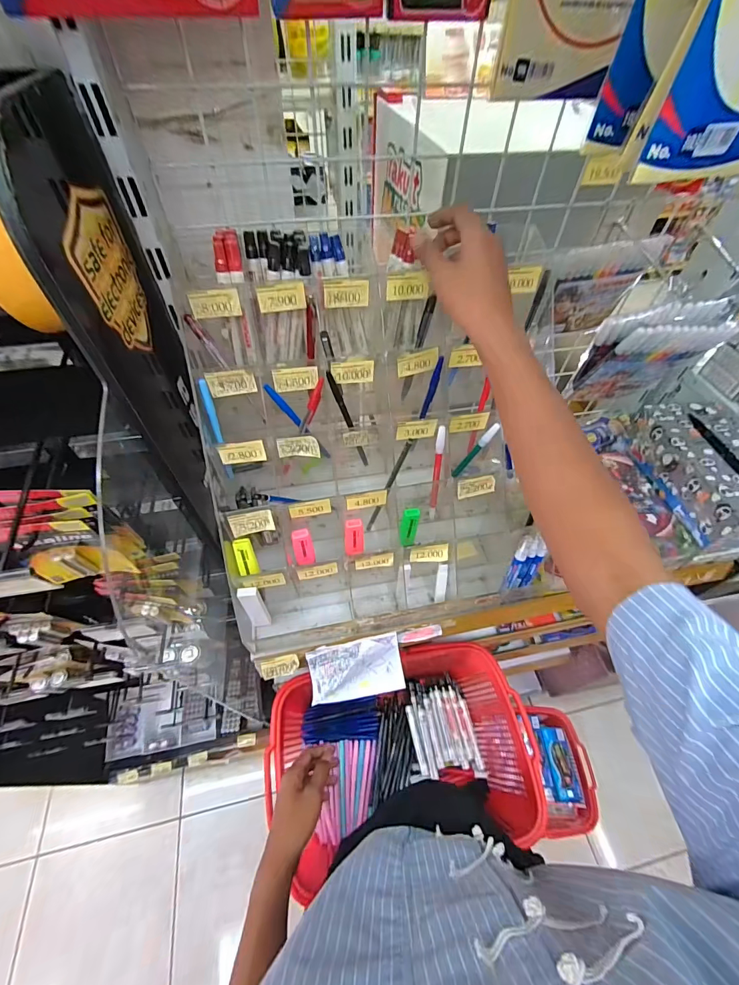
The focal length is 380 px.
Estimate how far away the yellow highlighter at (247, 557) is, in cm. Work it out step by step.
Opposite edges: (240, 538), (250, 576)
True size: about 5.2 cm
Apparent size = sqrt((250 - 240)^2 + (576 - 538)^2) = 39 px
Depth = focal length * true size / apparent size = 380 * 5.2 / 39 = 50.7 cm
